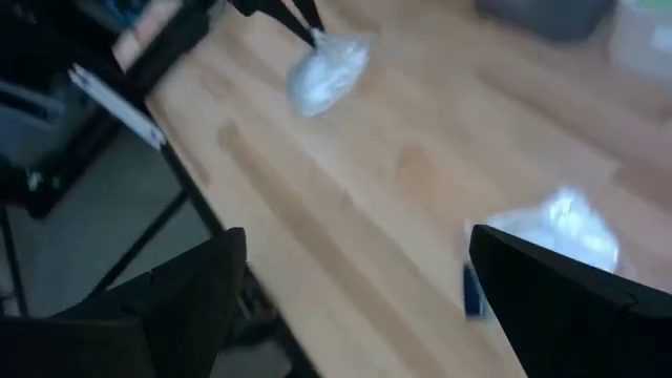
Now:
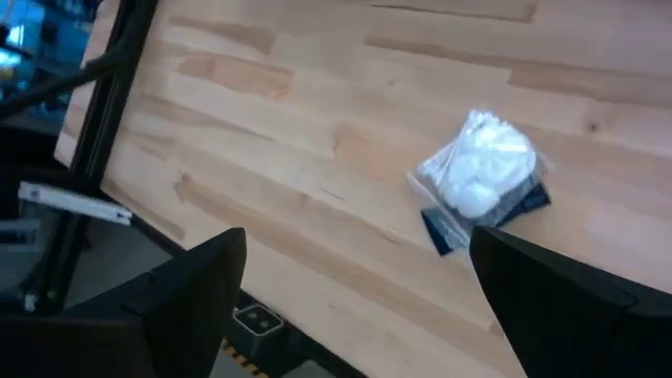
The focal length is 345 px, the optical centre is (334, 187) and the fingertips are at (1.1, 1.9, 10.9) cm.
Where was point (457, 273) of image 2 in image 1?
[477, 342]
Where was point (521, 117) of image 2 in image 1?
[615, 219]
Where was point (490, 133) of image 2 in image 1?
[577, 221]
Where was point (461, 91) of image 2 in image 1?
[557, 165]
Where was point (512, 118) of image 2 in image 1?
[606, 215]
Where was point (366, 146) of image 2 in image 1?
[433, 177]
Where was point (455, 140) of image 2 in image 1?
[533, 209]
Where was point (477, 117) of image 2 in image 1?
[567, 199]
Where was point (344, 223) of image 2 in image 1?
[378, 241]
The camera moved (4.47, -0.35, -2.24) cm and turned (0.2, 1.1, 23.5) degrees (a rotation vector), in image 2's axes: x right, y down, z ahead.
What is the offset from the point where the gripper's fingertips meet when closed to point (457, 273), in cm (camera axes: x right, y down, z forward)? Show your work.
In image 1: (477, 342)
Lens distortion: small
With the camera's turn undone = (477, 342) rotated by (-0.2, -1.1, -23.5) degrees = (519, 274)
Parallax in x = 519 − 457 = 62 px
Pixels from centre = 519 − 334 = 185 px
Depth = (focal length × move right − pixels from centre × move ahead) ÷ parallax = (345 × 4.47 − 185 × (-2.24)) ÷ 62 = (1542.15 − (-414.4)) ÷ 62 = 1956.55 ÷ 62 = 31.6 cm
Right of the camera = (x − centre x) × depth ÷ focal length = (457 − 334) × 31.6 ÷ 345 = 11.3 cm
Down from the camera = (y − centre y) × depth ÷ focal length = (273 − 187) × 31.6 ÷ 345 = 7.9 cm
Offset = (right, down, depth) − fingertips = (11.3, 7.9, 31.6) − (1.1, 1.9, 10.9) = (10.2, 6.0, 20.7) cm
If I closed now, would that point be between the fingertips? no
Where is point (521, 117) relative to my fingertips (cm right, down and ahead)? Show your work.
In image 1: (615, 219)
Lens distortion: small
With the camera's turn undone = (615, 219) rotated by (-0.2, -1.1, -23.5) degrees = (594, 108)
Parallax in x = 594 − 521 = 73 px
Pixels from centre = 594 − 334 = 260 px
Depth = (focal length × move right − pixels from centre × move ahead) ÷ parallax = (345 × 4.47 − 260 × (-2.24)) ÷ 73 = (1542.15 − (-582.4)) ÷ 73 = 2124.55 ÷ 73 = 29.1 cm
Right of the camera ≈ 16.0 cm
Down from the camera ≈ -6.0 cm
Offset = (right, down, depth) − fingertips = (16.0, -6.0, 29.1) − (1.1, 1.9, 10.9) = (14.9, -7.9, 18.2) cm
If I closed now, would that point be between the fingertips? no
